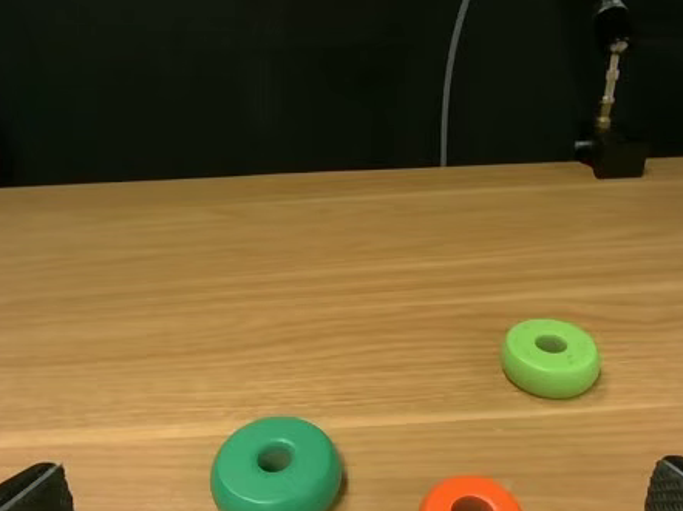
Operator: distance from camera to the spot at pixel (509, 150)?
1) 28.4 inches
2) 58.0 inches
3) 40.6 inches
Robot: 1)
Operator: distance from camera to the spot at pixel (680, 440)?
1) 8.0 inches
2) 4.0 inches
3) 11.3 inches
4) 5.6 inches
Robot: 3)
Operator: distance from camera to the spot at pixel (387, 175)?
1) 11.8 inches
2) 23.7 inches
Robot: 2)
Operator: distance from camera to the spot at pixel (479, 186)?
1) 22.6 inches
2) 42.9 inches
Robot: 1)
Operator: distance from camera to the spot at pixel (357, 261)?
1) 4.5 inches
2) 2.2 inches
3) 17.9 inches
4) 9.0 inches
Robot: 3)
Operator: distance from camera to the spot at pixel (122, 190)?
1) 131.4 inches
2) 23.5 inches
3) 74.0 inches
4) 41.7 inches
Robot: 2)
